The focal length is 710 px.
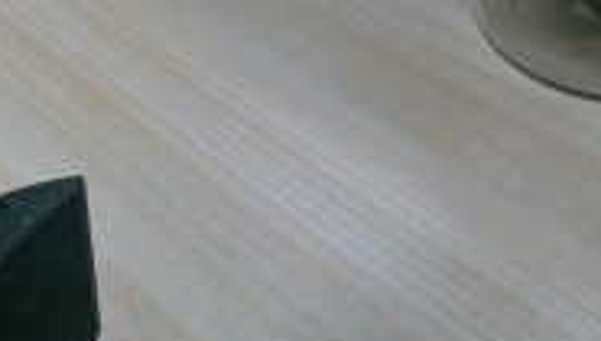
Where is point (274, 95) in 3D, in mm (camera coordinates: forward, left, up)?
(161, 6, 17)

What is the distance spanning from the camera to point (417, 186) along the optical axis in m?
0.143

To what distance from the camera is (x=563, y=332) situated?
121 millimetres

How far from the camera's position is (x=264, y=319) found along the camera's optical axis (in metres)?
0.128

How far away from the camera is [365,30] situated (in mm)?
173

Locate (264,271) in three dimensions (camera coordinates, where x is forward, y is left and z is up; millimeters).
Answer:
(134, 6, -19)

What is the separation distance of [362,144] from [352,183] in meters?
0.011

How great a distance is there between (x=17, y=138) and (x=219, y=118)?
4.4 centimetres

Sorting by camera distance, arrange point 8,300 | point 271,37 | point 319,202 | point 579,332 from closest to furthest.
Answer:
point 8,300 < point 579,332 < point 319,202 < point 271,37

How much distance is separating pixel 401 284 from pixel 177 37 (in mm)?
86

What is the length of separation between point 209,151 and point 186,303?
0.036 meters

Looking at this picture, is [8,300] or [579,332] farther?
[579,332]

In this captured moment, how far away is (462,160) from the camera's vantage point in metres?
0.146

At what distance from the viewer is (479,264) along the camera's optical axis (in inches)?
5.14

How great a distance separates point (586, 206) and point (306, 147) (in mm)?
58

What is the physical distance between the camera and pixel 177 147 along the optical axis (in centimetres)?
15.4

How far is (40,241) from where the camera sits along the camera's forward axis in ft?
0.248

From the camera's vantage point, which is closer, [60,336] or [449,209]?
[60,336]

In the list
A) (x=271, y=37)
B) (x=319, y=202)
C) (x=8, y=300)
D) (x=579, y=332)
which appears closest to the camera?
(x=8, y=300)

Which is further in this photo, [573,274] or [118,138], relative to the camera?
[118,138]

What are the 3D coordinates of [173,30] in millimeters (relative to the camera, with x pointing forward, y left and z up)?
(178, 31, 35)

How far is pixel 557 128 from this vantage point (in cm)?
14.9

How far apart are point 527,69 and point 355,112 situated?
1.63 inches
